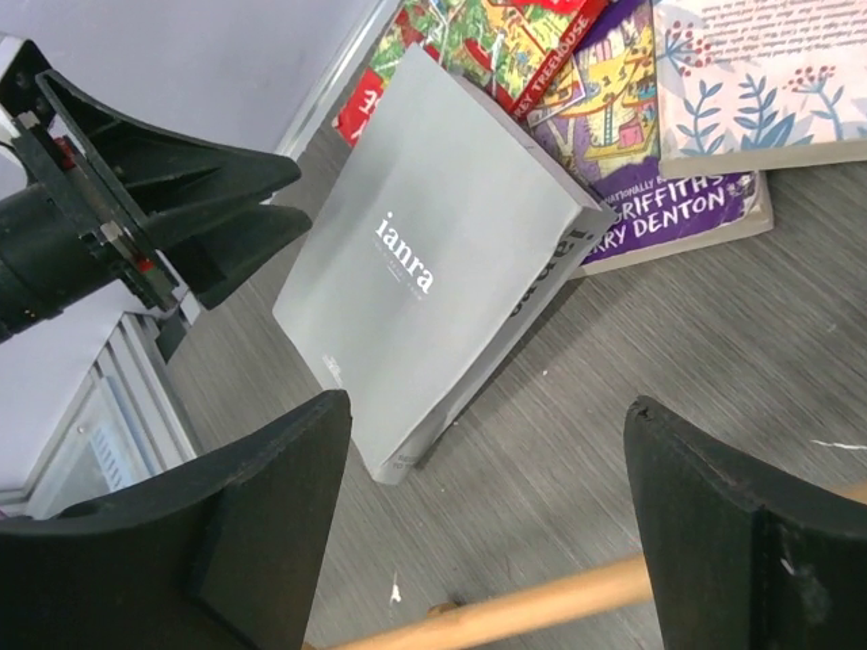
To center on the white book at [808, 81], the arm must translate right.
The side offset from the fingertips to the purple book at [680, 213] works out to 9.8 centimeters to the right.
Projected onto the approach axis, the distance from the fingertips to the purple book at [680, 213] comes to 15.5 centimeters.
